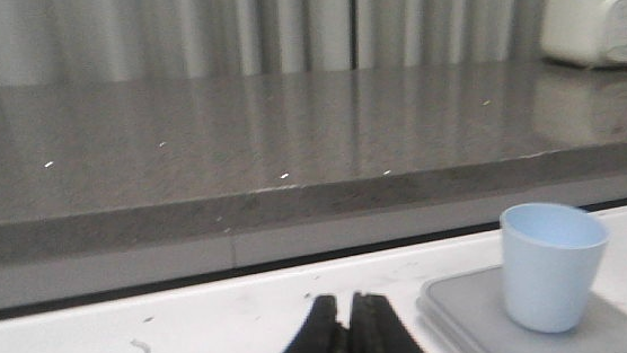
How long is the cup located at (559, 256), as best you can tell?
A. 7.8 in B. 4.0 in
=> B
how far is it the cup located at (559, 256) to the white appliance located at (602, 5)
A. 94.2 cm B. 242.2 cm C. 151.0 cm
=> A
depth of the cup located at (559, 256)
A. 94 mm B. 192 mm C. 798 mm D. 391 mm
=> D
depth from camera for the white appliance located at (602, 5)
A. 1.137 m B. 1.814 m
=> A
